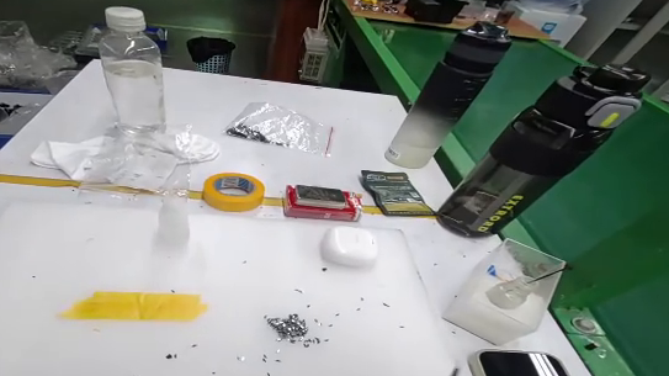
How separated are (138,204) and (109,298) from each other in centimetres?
16.1

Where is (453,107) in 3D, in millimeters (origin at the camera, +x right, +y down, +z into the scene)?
(142, -127, 557)

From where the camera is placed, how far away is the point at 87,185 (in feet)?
1.345

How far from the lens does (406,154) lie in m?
0.605

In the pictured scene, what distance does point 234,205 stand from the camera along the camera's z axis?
43.3 centimetres

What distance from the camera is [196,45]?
214.4cm

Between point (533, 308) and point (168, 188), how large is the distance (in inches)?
15.95

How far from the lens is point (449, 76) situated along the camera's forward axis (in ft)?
1.754

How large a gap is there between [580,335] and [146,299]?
0.405m

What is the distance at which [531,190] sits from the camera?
448 millimetres

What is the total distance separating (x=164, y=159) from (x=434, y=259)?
366 mm

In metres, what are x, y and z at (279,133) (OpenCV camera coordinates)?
(-0.087, -0.105, 0.610)

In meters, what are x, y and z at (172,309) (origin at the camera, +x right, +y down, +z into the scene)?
(-0.129, 0.127, 0.272)

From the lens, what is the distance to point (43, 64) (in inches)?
74.87

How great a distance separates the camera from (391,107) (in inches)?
31.99

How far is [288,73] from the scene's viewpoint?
1927 millimetres
